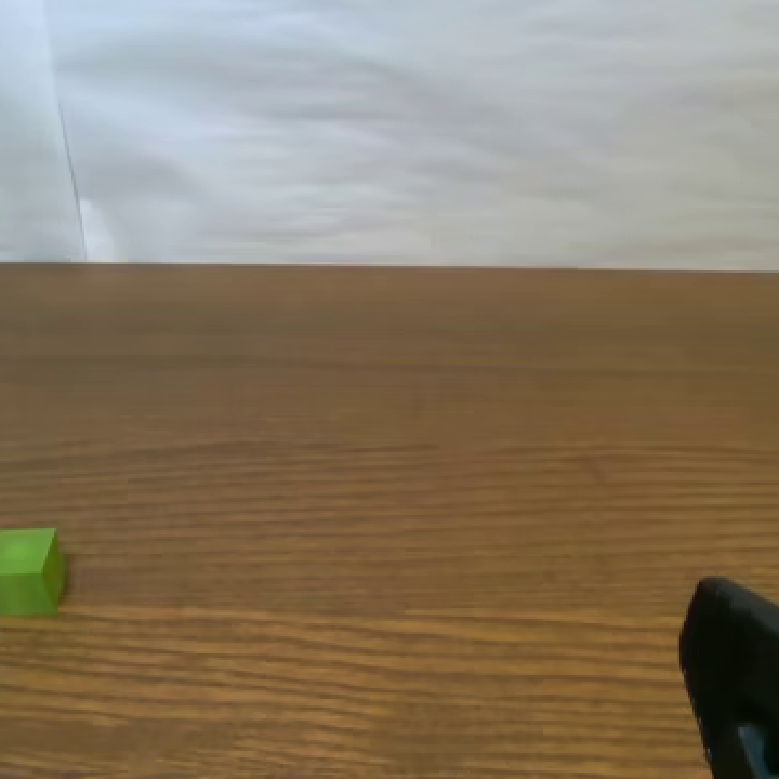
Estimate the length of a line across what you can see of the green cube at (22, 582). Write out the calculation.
Physical span ≈ 3.7 cm
Endpoints: (22, 529), (22, 615)
Span in the image = 615 − 529 = 86 px
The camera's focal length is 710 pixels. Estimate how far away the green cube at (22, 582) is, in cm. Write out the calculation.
Depth = focal length × physical span / span in the image = 710 × 3.7 / 86 = 30.5 cm
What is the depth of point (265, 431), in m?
0.424
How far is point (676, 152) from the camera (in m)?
0.572
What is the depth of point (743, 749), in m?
0.084
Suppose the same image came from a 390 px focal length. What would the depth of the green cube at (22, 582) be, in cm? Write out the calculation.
Depth = focal length × physical span / span in the image = 390 × 3.7 / 86 = 16.8 cm
